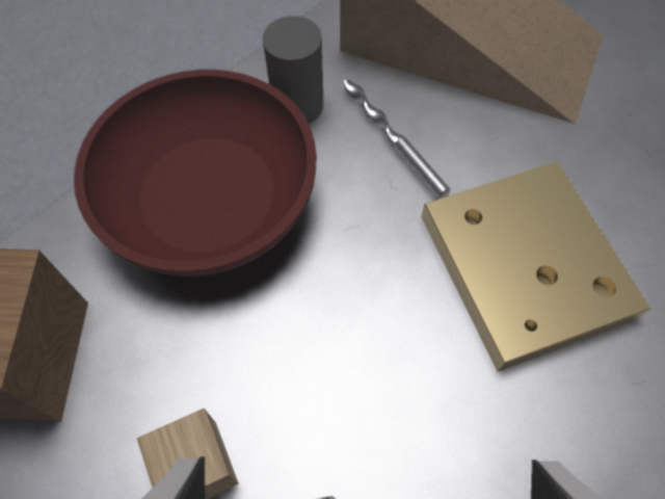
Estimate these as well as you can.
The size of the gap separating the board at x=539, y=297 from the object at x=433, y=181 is 4 mm.
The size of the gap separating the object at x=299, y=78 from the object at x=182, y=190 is 5 mm.
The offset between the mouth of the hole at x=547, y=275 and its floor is 10 mm.
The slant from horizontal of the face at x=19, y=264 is 0 deg.
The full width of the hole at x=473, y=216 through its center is 8 mm.
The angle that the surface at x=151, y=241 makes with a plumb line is 52 deg.
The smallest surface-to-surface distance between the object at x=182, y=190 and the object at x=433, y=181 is 42 mm.
